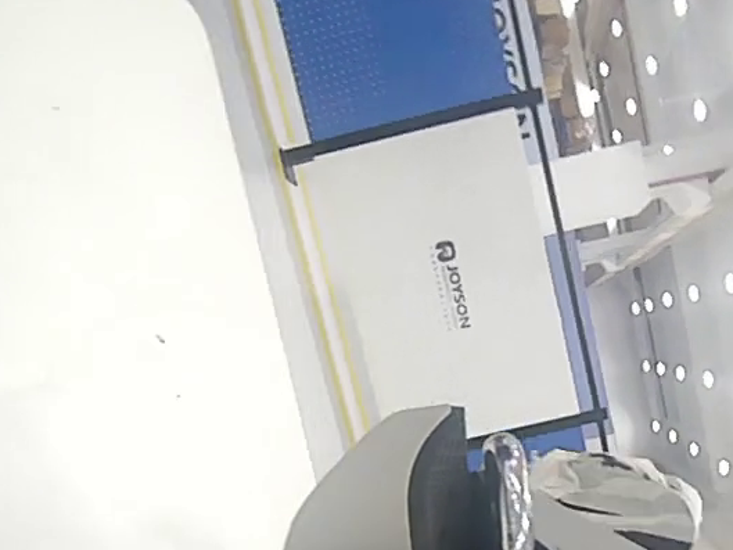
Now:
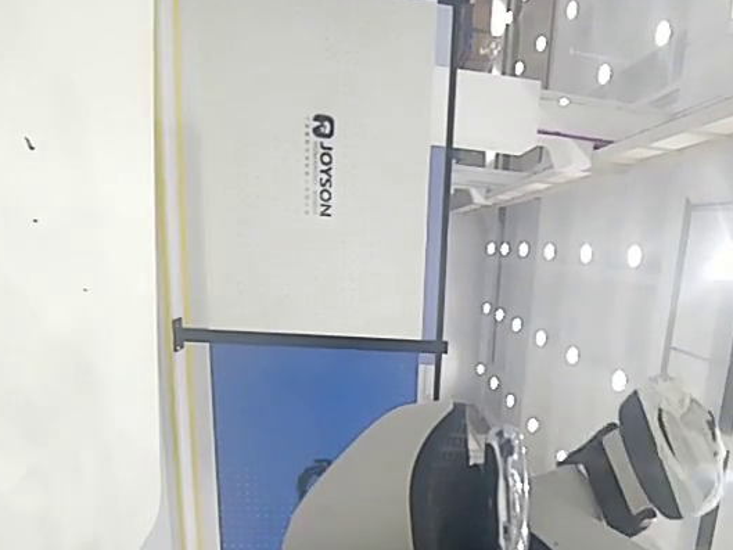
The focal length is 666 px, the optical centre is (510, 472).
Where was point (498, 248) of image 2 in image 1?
[642, 306]
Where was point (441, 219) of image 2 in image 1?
[570, 298]
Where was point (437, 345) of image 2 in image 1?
[596, 414]
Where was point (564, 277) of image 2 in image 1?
[716, 313]
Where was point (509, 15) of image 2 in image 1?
[594, 94]
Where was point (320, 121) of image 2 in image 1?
[442, 247]
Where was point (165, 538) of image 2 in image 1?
out of view
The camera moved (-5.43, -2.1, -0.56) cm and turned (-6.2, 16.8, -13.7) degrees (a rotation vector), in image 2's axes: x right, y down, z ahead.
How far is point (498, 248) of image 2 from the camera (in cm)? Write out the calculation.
Match in image 1: (642, 306)
Lens distortion: small
With the camera's turn undone = (642, 306) rotated by (6.2, -16.8, 13.7) degrees = (492, 246)
Parallax in x = 492 - 498 = -6 px, too small to triangulate
Estimated depth ≈ 807.2 cm
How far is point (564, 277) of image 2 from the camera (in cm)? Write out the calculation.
Match in image 1: (716, 313)
Lens distortion: small
With the camera's turn undone = (716, 313) rotated by (6.2, -16.8, 13.7) degrees = (558, 275)
Parallax in x = 558 - 564 = -6 px, too small to triangulate
Estimated depth ≈ 749.9 cm
